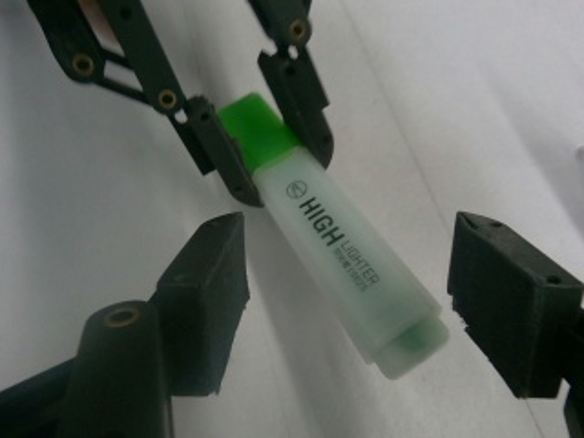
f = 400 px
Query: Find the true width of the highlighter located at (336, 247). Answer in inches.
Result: 0.9 in
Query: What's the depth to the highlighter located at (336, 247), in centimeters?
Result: 12.3 cm
